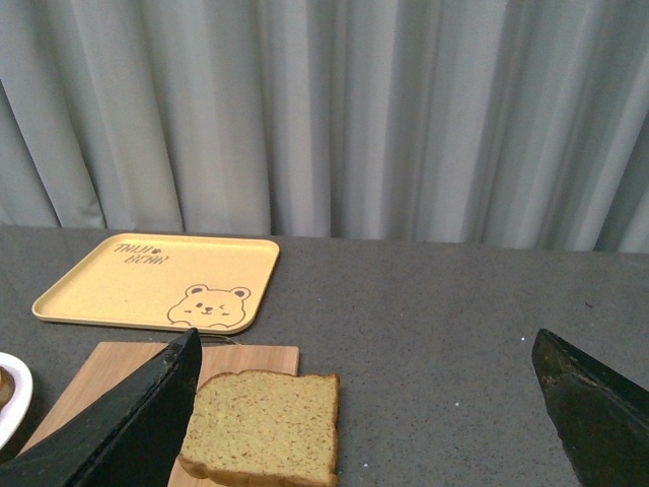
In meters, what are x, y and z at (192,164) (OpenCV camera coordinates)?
(-0.232, -0.146, 0.703)

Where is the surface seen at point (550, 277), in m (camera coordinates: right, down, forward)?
(0.354, 0.046, 0.632)

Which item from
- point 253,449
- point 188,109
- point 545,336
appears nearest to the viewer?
point 545,336

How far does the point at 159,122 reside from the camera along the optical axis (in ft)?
2.180

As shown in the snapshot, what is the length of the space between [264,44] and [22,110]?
398mm

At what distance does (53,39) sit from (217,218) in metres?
0.368

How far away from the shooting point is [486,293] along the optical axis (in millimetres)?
595

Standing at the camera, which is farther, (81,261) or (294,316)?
(81,261)

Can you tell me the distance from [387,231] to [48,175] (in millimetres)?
610

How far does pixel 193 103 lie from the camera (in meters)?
0.640

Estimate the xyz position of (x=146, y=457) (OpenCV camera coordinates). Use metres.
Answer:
(-0.034, 0.039, 0.076)

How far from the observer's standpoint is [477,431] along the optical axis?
394mm

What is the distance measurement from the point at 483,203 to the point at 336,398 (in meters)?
0.490

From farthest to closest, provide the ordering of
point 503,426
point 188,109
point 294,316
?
1. point 188,109
2. point 294,316
3. point 503,426

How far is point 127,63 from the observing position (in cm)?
59.3

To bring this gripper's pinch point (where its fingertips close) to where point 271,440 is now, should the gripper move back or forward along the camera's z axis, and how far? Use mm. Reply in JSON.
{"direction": "forward", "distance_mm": 259}

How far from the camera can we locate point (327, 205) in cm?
73.6

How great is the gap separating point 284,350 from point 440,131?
0.439m

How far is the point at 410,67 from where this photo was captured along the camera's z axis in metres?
0.614

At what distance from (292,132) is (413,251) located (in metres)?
0.288

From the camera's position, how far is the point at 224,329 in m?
0.513

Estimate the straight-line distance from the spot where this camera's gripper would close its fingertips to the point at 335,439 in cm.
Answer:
29.8

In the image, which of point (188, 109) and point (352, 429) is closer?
point (352, 429)

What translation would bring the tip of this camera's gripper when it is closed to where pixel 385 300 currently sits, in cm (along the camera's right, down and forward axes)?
(7.9, 5.3, 48.0)

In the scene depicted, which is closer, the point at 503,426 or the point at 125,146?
the point at 503,426

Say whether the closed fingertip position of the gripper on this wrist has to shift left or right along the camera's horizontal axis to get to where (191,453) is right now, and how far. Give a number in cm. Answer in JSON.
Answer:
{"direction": "left", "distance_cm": 12.5}

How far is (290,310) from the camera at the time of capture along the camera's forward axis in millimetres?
561
